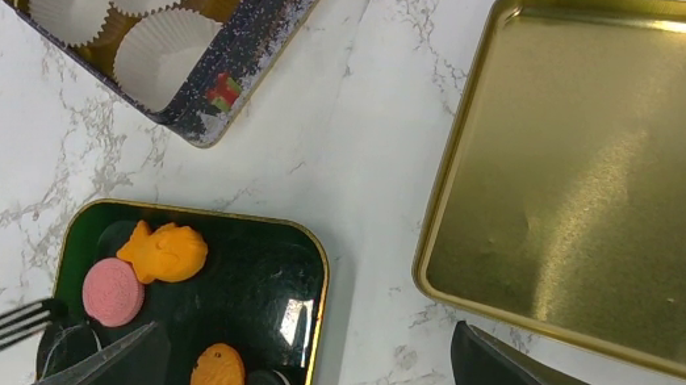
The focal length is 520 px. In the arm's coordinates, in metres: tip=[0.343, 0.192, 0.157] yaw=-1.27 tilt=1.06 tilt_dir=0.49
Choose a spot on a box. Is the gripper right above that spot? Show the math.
Box: pixel (250, 46)
Where the gripper would land: (389, 345)
Offset right in the picture ≈ -0.069 m
Offset up in the picture ≈ 0.170 m
Picture right, in the arm's axes = (cos(yaw), sin(yaw)) = (cos(-1.27), sin(-1.27)) = (0.296, -0.955)
Picture up, in the arm's axes = (-sin(yaw), cos(yaw)) = (0.955, 0.296)
Move = offset right · picture right + offset up · picture up = -0.069 · (0.296, -0.955) + 0.170 · (0.955, 0.296) = (0.142, 0.116) m
Target = tip + move = (0.343, 0.192) + (0.142, 0.116) = (0.485, 0.308) m
Length of the move = √(0.142² + 0.116²) = 0.183 m
Lined up (within 0.02 m)? 0.183 ≥ 0.02, so no
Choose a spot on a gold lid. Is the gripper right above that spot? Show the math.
Gold lid: pixel (592, 175)
Where the gripper would land: (389, 345)
Offset right in the picture ≈ 0.107 m
Offset up in the picture ≈ 0.084 m
Picture right, in the arm's axes = (cos(yaw), sin(yaw)) = (cos(-1.27), sin(-1.27)) = (0.296, -0.955)
Picture up, in the arm's axes = (-sin(yaw), cos(yaw)) = (0.955, 0.296)
Move = offset right · picture right + offset up · picture up = 0.107 · (0.296, -0.955) + 0.084 · (0.955, 0.296) = (0.112, -0.077) m
Target = tip + move = (0.343, 0.192) + (0.112, -0.077) = (0.455, 0.115) m
Length of the move = √(0.112² + (-0.077)²) = 0.136 m
Lined up (within 0.02 m)? 0.136 ≥ 0.02, so no
